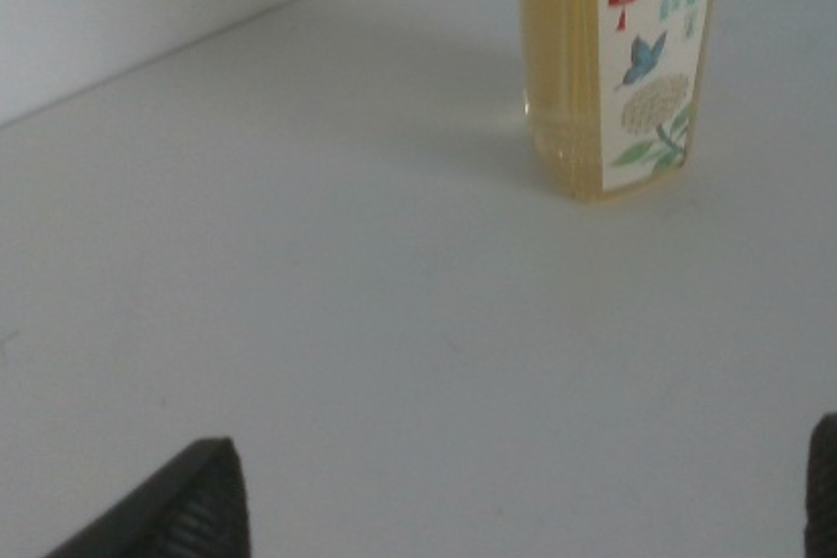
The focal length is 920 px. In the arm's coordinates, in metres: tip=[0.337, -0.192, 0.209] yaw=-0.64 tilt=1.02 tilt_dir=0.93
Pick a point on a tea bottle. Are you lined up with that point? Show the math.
Tea bottle: pixel (618, 43)
Spot straight below the gripper: below the image
Error right in the image ≈ 0.034 m
Error up in the image ≈ 0.197 m
Image right, in the arm's axes = (cos(yaw), sin(yaw)) = (cos(-0.64), sin(-0.64)) = (0.802, -0.597)
Image up, in the arm's axes = (-sin(yaw), cos(yaw)) = (0.597, 0.802)
Move = error right * image right + error up * image up = 0.034 * (0.802, -0.597) + 0.197 * (0.597, 0.802) = (0.145, 0.138) m
Target = tip + move = (0.337, -0.192) + (0.145, 0.138) = (0.482, -0.054) m
Length of the move = sqrt(0.145^2 + 0.138^2) = 0.200 m
Lined up (within 0.02 m)? 0.200 >= 0.02, so no
